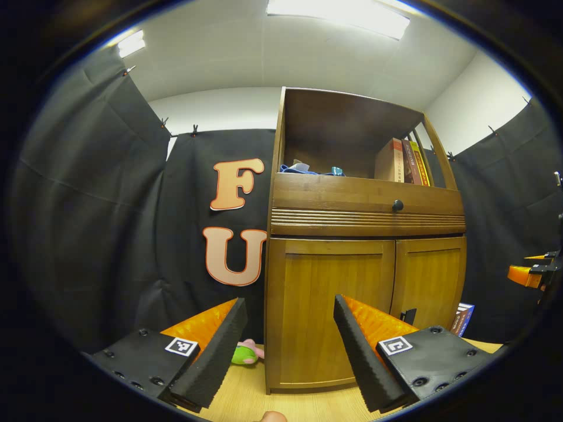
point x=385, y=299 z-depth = 327 mm
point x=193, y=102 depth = 1564 mm
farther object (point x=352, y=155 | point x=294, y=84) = point x=294, y=84
